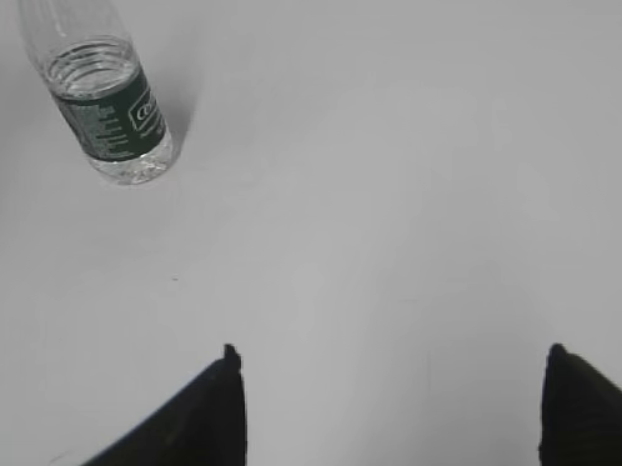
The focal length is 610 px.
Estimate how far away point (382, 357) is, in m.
0.368
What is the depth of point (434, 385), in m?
0.358
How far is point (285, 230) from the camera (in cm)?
42.5
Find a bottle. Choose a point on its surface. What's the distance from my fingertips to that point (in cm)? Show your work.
Where the fingertips would meet: pixel (394, 396), depth: about 12.1 cm
Bottle: pixel (108, 96), depth: about 38.4 cm
Ahead = object depth - fingertip depth = 38.4 - 12.1 = 26.3 cm
Right of the fingertips: about -18.0 cm
Down from the fingertips: about -13.2 cm
Total distance = sqrt(ahead^2 + right^2 + down^2) = sqrt(26.3^2 + (-18.0)^2 + (-13.2)^2) = 34.5 cm
